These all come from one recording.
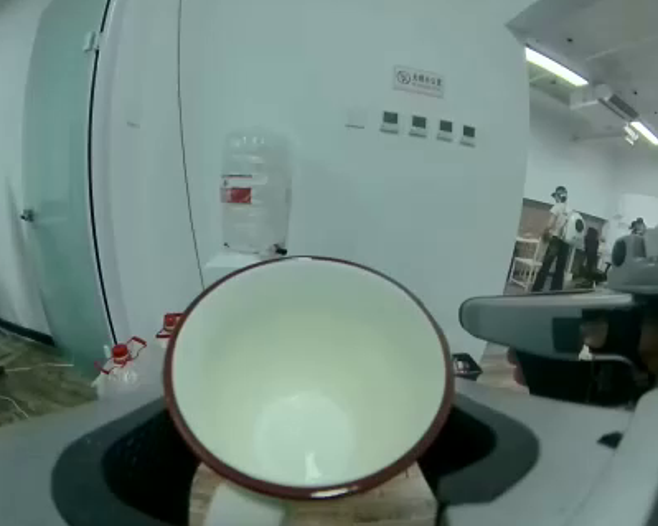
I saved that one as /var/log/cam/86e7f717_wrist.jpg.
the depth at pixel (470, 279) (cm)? 127.3
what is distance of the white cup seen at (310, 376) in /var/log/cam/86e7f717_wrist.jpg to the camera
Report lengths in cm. 8.7
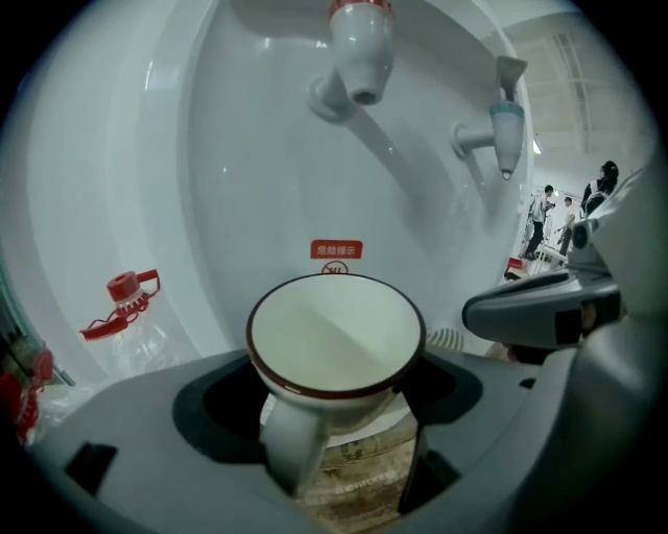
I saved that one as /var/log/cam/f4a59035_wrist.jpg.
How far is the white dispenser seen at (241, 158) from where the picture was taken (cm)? 6.0
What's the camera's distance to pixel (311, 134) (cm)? 6.3
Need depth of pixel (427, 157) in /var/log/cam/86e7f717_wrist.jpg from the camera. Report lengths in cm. 108.6
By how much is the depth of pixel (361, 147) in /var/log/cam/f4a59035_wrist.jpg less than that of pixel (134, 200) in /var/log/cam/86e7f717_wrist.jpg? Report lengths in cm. 84.1
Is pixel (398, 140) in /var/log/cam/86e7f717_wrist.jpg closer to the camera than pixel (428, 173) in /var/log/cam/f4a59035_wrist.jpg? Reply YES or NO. NO
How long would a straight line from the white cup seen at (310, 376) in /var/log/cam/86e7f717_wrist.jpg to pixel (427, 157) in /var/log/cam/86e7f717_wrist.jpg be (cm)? 122.9
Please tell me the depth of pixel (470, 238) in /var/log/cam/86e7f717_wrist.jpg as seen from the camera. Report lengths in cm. 121.1
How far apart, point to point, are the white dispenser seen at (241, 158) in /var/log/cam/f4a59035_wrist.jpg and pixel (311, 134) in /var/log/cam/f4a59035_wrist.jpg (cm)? 3.6
